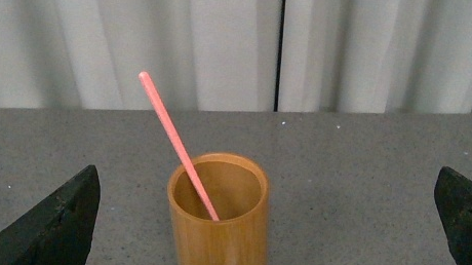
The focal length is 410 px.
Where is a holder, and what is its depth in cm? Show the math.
Position in the image: (217, 251)
Edge pixels: (174, 237), (267, 237)
Size in the image = 267 - 174 = 93 px
Real size ~ 7.2 cm
Depth = focal length * real size / size in the image = 410 * 7.2 / 93 = 31.7 cm
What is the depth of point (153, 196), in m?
0.485
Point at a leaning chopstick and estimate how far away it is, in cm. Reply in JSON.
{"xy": [175, 140], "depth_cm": 33.1}
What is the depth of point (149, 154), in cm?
55.3
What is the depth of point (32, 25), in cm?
61.6
